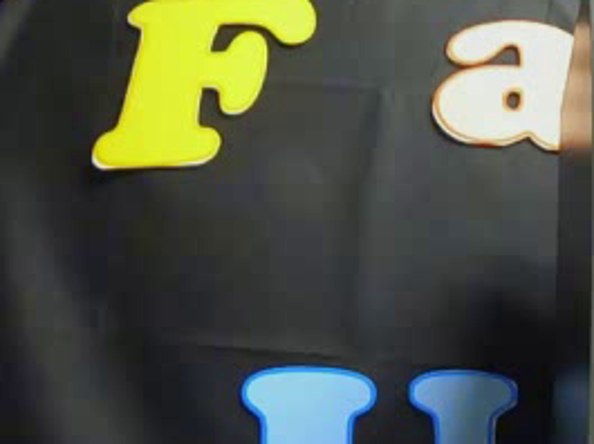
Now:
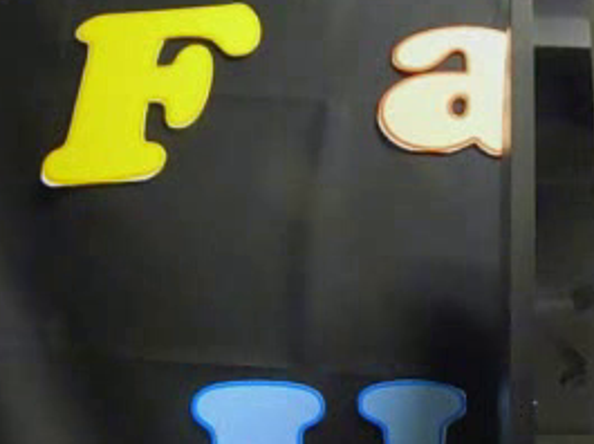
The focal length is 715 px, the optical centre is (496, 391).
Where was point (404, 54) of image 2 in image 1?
[459, 47]
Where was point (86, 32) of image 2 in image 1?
[139, 16]
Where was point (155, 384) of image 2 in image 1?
[204, 369]
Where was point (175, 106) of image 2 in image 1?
[230, 92]
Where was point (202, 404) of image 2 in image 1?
[253, 390]
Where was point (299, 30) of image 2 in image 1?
[353, 20]
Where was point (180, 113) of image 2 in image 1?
[235, 99]
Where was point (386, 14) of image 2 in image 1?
[440, 7]
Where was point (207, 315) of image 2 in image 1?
[258, 300]
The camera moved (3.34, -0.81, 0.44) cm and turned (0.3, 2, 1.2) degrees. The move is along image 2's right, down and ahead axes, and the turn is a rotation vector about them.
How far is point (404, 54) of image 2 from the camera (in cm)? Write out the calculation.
Match in image 1: (459, 47)
Lens distortion: too large to triangulate
Estimated depth ≈ 89.3 cm
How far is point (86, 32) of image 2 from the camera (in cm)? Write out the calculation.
Match in image 1: (139, 16)
Lens distortion: too large to triangulate
Estimated depth ≈ 78.3 cm
